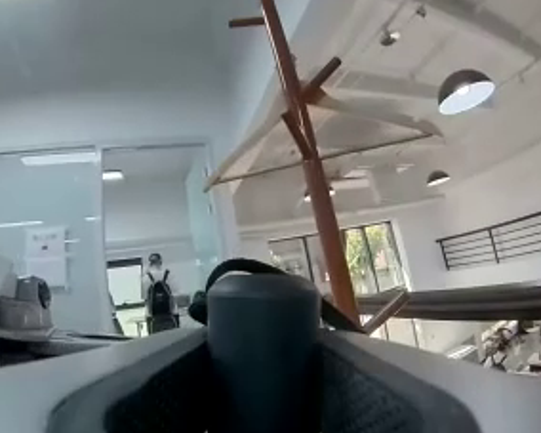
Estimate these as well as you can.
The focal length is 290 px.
How far off is the point at column 265, row 359 from whoever took this picture? Tell me briefly. I'd estimate 0.08 m.
Okay, the spot at column 223, row 338 versus the spot at column 235, row 77: which one's closer to the camera? Tell me briefly. The spot at column 223, row 338 is in front.
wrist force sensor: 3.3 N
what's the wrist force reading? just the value 3.3 N
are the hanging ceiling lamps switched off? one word No
please estimate depth for the spot at column 25, row 161
Tell me briefly. Looks like 1.96 m.
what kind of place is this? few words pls indoor office or workspace
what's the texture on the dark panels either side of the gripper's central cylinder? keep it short fine bumpy or mesh-like texture
